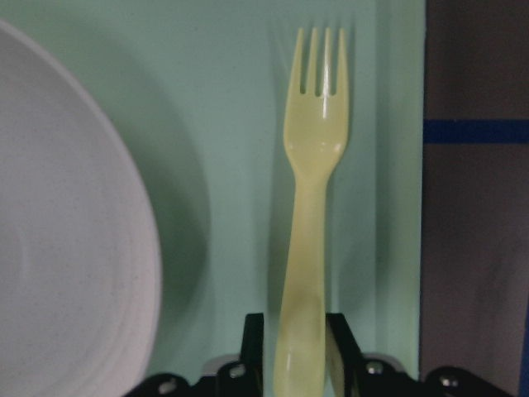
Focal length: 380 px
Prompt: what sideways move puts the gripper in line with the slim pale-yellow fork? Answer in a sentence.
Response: The left/right gap between the gripper fingers and the slim pale-yellow fork measures 0.3 inches right.

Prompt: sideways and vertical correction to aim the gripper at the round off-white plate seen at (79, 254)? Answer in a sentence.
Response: To center the round off-white plate on the tool axis, the gripper moves 3.5 inches left and 1.4 inches up.

